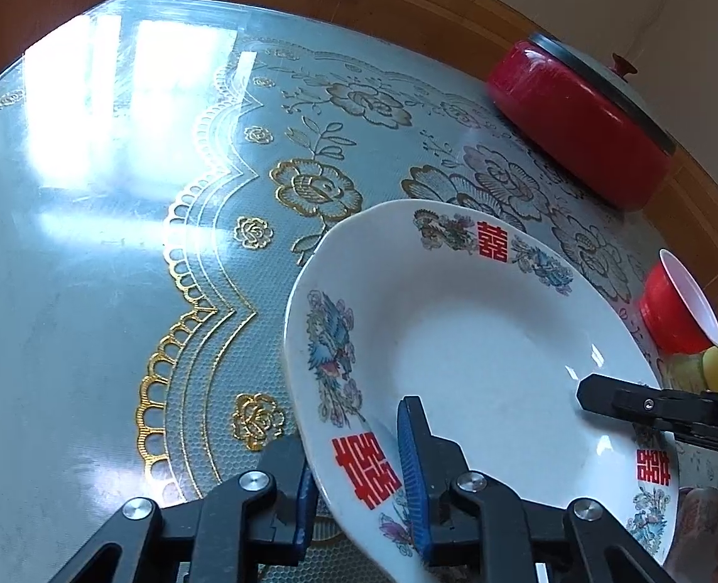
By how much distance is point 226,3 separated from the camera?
0.446m

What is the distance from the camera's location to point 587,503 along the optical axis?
0.063 metres

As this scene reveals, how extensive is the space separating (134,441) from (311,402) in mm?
69

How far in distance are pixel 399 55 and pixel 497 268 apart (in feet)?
1.590

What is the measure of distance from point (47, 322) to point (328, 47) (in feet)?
1.502

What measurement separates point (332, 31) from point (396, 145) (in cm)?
34.4

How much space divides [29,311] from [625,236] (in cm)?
60.1

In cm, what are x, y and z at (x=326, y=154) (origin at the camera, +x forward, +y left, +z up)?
(25.5, 2.3, 9.5)

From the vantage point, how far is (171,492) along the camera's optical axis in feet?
0.340

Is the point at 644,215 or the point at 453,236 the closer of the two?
the point at 453,236

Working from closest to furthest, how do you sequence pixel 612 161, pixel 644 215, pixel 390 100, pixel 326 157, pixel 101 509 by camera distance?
pixel 101 509
pixel 326 157
pixel 390 100
pixel 612 161
pixel 644 215

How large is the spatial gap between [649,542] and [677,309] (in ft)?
0.799

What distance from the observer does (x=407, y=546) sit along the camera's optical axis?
80 mm

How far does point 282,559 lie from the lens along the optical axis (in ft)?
0.212

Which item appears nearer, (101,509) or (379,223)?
(101,509)

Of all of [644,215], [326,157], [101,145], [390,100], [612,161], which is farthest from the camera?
[644,215]

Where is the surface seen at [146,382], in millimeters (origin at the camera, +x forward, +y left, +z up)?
(123, 78, -33)

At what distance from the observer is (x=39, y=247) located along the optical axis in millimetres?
131

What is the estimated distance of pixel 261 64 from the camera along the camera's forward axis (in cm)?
32.2

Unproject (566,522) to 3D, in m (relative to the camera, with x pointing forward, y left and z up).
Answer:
(0.062, -0.044, -0.048)

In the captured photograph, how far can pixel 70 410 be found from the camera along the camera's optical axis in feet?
0.339

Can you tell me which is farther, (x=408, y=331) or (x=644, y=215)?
(x=644, y=215)

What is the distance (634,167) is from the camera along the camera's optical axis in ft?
1.380
